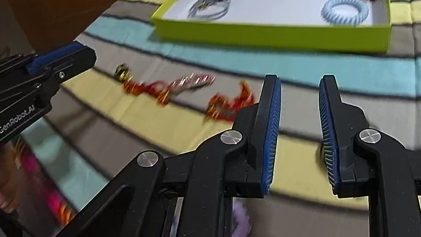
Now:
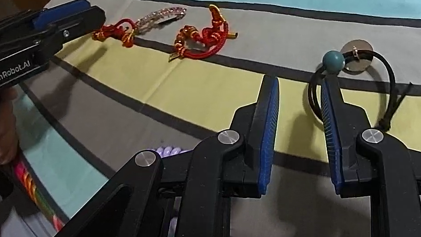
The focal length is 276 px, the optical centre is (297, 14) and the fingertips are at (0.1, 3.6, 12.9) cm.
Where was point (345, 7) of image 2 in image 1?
[347, 84]
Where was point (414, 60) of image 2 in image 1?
[400, 128]
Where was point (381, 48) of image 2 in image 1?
[375, 118]
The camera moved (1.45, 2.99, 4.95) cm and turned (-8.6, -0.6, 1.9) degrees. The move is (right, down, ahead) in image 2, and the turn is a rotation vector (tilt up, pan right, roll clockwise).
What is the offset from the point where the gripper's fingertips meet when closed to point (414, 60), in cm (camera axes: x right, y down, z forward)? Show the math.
Same point in image 1: (400, 128)
Lens distortion: too large to triangulate
Estimated depth ≈ 15.4 cm
Right of the camera ≈ 7.1 cm
Down from the camera ≈ 2.7 cm
Offset = (right, down, depth) − fingertips = (7.1, 2.7, 15.4) − (0.1, 3.6, 12.9) = (7.0, -0.9, 2.5) cm
If I closed now, would that point be between the fingertips? no
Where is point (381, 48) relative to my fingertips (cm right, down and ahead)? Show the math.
Same point in image 1: (375, 118)
Lens distortion: too large to triangulate
Estimated depth ≈ 16.5 cm
Right of the camera ≈ 5.2 cm
Down from the camera ≈ 2.1 cm
Offset = (right, down, depth) − fingertips = (5.2, 2.1, 16.5) − (0.1, 3.6, 12.9) = (5.1, -1.5, 3.6) cm
If I closed now, would that point be between the fingertips? no
